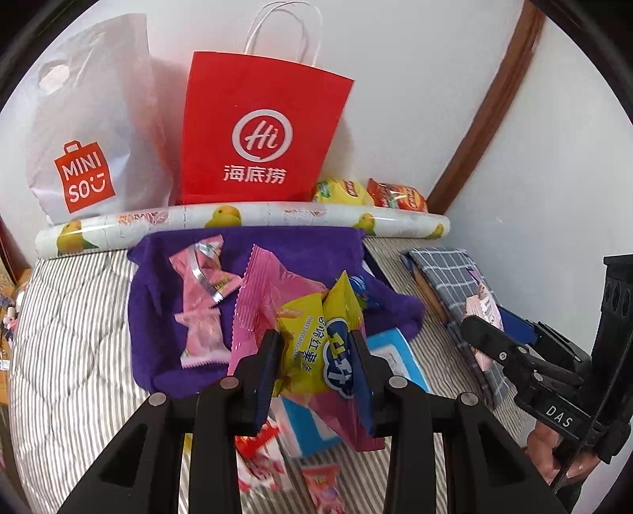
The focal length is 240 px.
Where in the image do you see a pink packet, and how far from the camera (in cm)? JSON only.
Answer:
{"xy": [273, 292], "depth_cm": 13.7}

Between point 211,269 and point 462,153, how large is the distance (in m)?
0.714

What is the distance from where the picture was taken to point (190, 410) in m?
0.066

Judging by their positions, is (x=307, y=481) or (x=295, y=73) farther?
(x=295, y=73)

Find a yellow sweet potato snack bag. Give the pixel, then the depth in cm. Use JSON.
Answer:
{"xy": [317, 339], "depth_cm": 11.1}

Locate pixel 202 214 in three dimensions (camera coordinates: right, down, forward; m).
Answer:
(-0.151, -0.083, 0.304)

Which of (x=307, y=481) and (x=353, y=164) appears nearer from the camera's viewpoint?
(x=307, y=481)

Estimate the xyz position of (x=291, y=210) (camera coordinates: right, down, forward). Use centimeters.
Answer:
(-3.2, -9.8, 36.2)

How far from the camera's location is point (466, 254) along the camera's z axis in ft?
1.708

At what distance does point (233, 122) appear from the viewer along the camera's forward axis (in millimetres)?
266

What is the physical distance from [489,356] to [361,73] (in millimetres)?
490

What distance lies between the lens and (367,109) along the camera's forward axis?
412 mm

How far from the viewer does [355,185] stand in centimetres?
50.9

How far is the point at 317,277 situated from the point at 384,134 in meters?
0.381

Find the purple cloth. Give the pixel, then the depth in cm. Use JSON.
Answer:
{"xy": [165, 308], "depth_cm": 24.3}

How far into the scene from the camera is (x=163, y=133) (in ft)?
0.982

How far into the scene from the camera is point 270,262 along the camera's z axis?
0.499ft

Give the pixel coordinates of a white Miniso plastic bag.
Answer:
(87, 131)

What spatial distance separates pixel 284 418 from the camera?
180 mm

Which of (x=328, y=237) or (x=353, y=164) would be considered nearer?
(x=328, y=237)

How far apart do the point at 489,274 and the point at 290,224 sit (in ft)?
1.927
